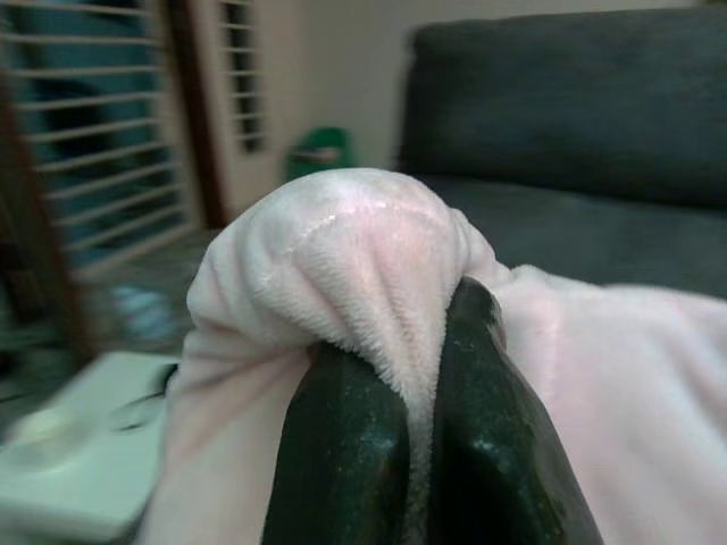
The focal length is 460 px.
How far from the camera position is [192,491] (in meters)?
0.11

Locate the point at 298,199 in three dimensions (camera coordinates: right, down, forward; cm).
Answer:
(-1.2, -1.2, 7.8)

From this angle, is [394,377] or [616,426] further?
[616,426]

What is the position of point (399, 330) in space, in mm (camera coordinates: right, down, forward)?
(4, 9, 65)

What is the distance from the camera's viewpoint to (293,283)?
2.70 inches

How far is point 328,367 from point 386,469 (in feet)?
0.05

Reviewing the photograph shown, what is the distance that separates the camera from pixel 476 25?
0.62 metres

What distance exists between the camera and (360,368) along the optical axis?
0.06 m

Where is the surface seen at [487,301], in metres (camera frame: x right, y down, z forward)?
(0.021, 0.005, 0.079)

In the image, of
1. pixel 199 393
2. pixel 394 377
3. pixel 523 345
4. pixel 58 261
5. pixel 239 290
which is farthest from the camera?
pixel 58 261

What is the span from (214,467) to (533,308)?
0.282 ft

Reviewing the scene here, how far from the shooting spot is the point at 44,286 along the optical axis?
2.902 ft

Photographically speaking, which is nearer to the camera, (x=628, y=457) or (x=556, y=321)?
(x=628, y=457)

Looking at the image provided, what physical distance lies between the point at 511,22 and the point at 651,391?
1.986 feet

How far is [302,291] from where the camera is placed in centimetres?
6.8

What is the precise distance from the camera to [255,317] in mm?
80

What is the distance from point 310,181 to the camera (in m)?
0.08

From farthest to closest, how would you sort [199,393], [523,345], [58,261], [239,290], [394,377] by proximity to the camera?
1. [58,261]
2. [199,393]
3. [523,345]
4. [239,290]
5. [394,377]

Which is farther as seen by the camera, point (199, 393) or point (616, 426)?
point (199, 393)

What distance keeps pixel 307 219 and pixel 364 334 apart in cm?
2.0

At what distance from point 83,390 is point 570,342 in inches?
39.07

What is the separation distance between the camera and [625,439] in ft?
0.30
